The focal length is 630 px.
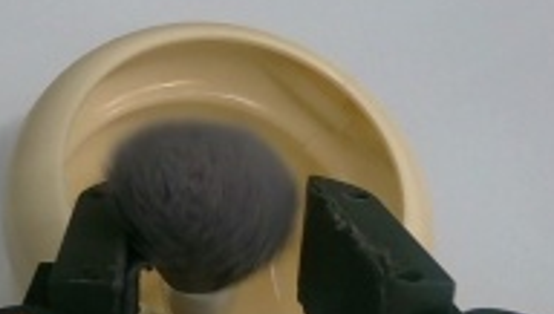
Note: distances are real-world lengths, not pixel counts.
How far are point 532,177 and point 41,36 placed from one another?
0.750 ft

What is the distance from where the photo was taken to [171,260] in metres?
0.090

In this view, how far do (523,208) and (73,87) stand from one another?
0.220 metres

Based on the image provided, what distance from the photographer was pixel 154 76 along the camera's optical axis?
0.161m

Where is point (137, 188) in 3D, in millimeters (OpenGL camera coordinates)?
(-21, -5, -92)

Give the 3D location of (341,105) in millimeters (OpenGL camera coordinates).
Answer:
(16, 13, -167)

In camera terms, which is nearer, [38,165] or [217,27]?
[38,165]

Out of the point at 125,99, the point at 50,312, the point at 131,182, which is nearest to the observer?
the point at 50,312

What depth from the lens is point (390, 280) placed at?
0.079 m

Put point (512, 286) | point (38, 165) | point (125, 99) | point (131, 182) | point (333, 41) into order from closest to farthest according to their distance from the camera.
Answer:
point (131, 182) < point (38, 165) < point (125, 99) < point (512, 286) < point (333, 41)

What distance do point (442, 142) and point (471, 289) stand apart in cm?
7.0

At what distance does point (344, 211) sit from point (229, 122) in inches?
3.48

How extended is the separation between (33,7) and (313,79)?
0.531 feet

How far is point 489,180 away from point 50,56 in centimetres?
20.0

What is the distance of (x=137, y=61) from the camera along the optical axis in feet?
0.506

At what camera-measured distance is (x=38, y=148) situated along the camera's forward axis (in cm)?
13.1

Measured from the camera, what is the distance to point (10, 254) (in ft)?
0.420

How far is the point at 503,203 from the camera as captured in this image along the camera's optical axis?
293 mm

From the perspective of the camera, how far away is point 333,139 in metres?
0.173

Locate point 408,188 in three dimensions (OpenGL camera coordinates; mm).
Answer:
(29, -7, -151)

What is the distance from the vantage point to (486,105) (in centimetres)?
32.2

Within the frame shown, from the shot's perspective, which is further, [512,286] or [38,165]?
[512,286]

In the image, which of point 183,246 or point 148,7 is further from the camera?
point 148,7
